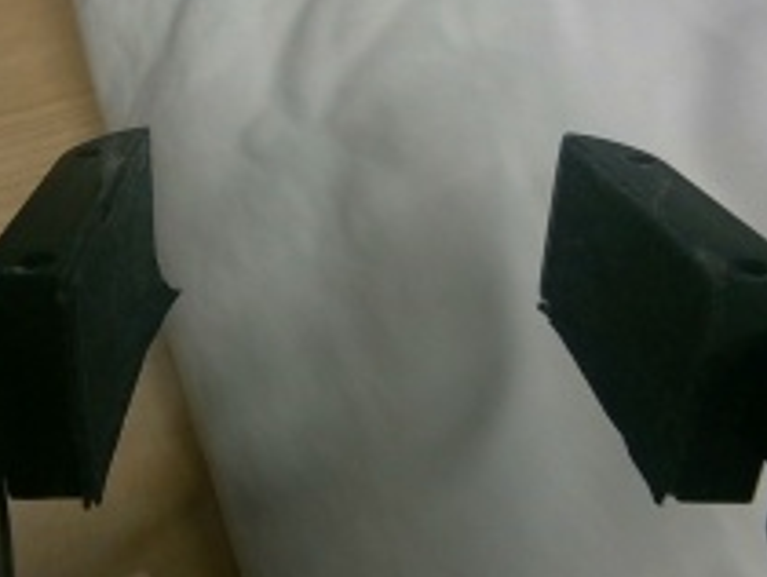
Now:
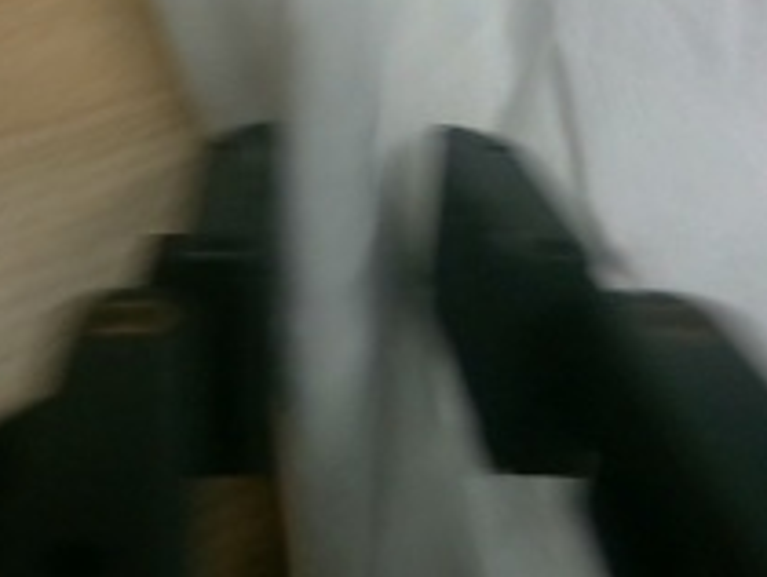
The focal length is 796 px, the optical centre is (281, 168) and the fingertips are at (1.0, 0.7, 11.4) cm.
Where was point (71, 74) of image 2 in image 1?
[29, 79]
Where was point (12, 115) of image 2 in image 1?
out of view
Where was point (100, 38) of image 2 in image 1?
[52, 55]
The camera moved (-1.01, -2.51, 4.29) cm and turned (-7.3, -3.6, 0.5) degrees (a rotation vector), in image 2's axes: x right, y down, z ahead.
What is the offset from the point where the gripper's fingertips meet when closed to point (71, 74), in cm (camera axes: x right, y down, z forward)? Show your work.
Same point in image 1: (29, 79)
Lens distortion: small
Corrected for the turn = (29, 79) rotated by (7.3, 3.6, -0.5) degrees = (77, -21)
Disparity in y = -21 - 74 = -95 px
Pixels from centre = -21 - 168 = -189 px
Depth = (focal length * move down - pixels from centre * move ahead) / disparity = (796 * (-2.51) - (-189) * 4.29) / (-95) = (-1997.96 - (-810.81)) / (-95) = -1187.15 / (-95) = 12.5 cm
Right of the camera = (x - centre x) * depth / focal length = (71 - 281) * 12.5 / 796 = -3.3 cm
Down from the camera = (y - centre y) * depth / focal length = (74 - 168) * 12.5 / 796 = -1.5 cm
From the fingertips = (right, down, depth) - fingertips = (-3.3, -1.5, 12.5) - (1.0, 0.7, 11.4) = (-4.3, -2.2, 1.1) cm
Between the fingers? no
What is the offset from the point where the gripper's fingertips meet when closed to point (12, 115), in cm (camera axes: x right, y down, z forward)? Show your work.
Same point in image 1: out of view, so can't triangulate
Estimated depth ~ 11.9 cm
Right of the camera = (x - centre x) * depth / focal length = (12 - 281) * 11.9 / 796 = -4.0 cm
Down from the camera = (y - centre y) * depth / focal length = (115 - 168) * 11.9 / 796 = -0.8 cm
From the fingertips = (right, down, depth) - fingertips = (-4.0, -0.8, 11.9) - (1.0, 0.7, 11.4) = (-5.0, -1.5, 0.5) cm
Between the fingers? maybe
